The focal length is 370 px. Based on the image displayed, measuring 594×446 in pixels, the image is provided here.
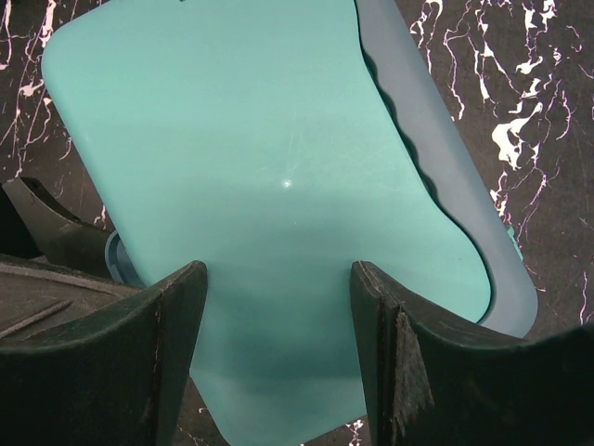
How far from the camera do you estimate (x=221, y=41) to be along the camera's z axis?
149mm

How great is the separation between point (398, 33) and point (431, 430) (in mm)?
142

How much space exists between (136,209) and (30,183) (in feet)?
0.417

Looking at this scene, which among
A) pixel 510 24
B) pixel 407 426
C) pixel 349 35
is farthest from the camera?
pixel 510 24

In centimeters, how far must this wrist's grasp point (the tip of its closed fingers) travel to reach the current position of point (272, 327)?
2.6

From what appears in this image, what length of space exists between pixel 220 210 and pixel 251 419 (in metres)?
0.089

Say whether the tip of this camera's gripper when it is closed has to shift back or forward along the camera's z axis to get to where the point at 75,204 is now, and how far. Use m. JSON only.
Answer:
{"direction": "forward", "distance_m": 0.159}

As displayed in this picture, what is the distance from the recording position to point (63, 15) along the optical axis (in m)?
0.303

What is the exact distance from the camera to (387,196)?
0.150 metres

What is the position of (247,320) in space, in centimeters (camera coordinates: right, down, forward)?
(-2.1, 3.9, 15.2)

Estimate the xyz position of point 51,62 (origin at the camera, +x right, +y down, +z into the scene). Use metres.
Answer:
(-0.102, -0.068, 0.150)

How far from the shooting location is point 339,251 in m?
0.151

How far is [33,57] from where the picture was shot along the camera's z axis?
1.000 ft

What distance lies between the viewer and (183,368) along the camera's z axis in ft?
0.377

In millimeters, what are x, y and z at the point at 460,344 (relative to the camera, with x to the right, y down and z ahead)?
(26, 19, 59)

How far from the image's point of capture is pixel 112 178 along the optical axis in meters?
0.152

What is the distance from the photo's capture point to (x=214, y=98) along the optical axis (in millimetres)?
150

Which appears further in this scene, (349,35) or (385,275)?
(349,35)

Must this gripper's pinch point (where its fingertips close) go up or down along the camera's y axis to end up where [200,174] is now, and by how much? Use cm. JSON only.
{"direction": "up", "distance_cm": 3.8}

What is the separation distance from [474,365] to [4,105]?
39.5cm

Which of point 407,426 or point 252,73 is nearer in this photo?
point 407,426

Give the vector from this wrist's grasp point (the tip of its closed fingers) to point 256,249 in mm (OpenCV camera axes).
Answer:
(-9, -7, 2)

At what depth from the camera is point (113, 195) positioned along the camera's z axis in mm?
153

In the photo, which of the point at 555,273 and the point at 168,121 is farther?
the point at 555,273

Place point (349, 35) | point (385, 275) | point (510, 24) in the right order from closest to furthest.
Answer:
point (385, 275) < point (349, 35) < point (510, 24)

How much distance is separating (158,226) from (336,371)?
0.096 metres

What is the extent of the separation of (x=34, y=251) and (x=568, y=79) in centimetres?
41.5
